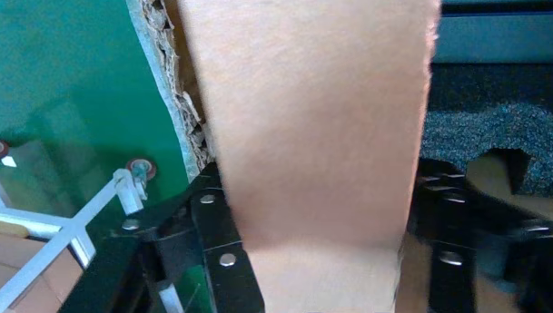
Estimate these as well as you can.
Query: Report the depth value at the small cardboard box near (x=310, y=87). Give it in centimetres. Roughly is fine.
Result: Around 10 centimetres
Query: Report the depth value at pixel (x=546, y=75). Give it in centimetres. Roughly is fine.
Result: Around 28 centimetres
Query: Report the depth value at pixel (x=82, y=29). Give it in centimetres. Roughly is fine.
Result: Around 108 centimetres
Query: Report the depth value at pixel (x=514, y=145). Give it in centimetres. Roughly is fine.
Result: Around 27 centimetres
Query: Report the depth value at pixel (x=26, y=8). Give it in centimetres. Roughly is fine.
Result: Around 110 centimetres
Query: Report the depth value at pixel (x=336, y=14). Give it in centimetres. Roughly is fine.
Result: Around 9 centimetres
